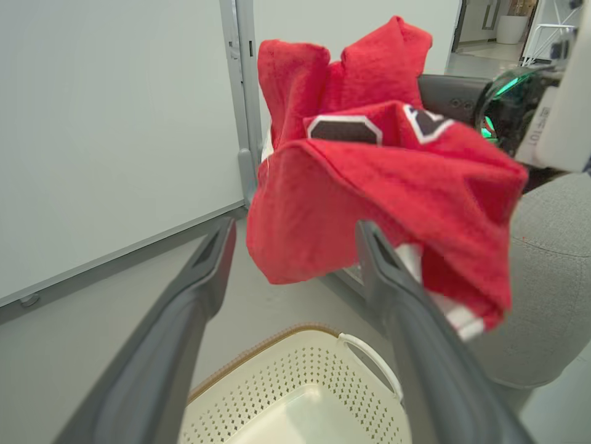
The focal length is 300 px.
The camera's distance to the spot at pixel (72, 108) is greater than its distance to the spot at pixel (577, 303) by 19.5 cm.
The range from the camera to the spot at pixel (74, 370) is 56.7 cm.
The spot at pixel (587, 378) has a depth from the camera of 55.2 cm.
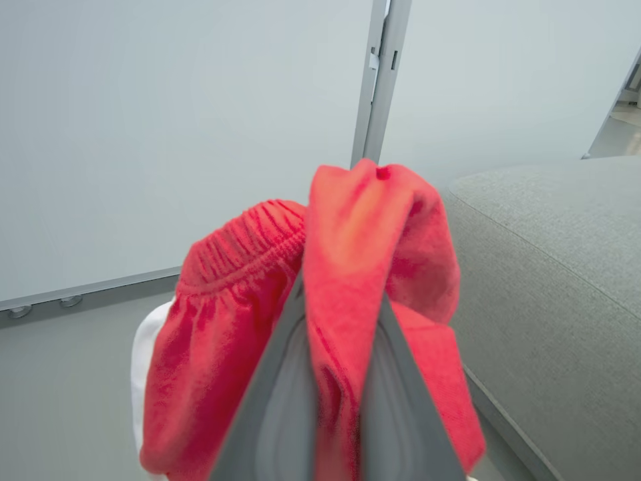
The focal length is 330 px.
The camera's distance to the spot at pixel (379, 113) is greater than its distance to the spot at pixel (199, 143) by 12.7 cm.
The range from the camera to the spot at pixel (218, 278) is 10.5 cm.
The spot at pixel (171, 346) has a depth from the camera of 11.6 cm.
